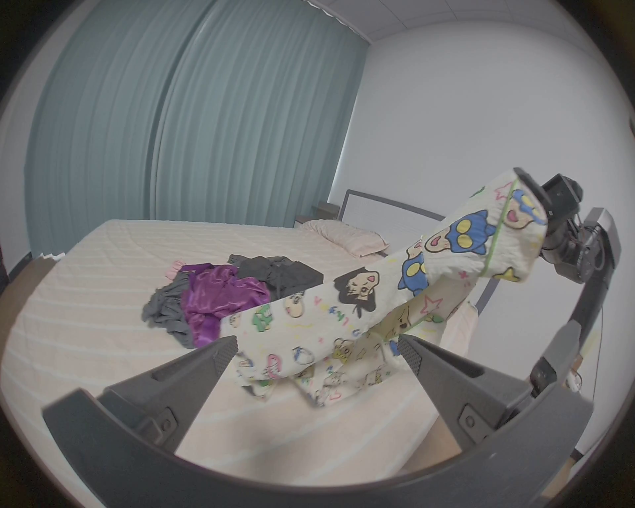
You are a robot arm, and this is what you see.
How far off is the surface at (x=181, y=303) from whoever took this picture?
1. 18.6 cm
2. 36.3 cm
2
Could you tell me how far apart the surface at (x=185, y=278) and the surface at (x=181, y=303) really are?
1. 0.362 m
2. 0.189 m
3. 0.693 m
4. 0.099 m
4
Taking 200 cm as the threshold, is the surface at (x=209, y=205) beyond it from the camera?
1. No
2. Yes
1
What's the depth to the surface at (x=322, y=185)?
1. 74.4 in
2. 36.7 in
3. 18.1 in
1
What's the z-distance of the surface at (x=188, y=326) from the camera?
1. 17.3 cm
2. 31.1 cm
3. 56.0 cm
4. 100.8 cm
2
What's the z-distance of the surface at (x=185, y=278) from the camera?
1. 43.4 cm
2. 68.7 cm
1
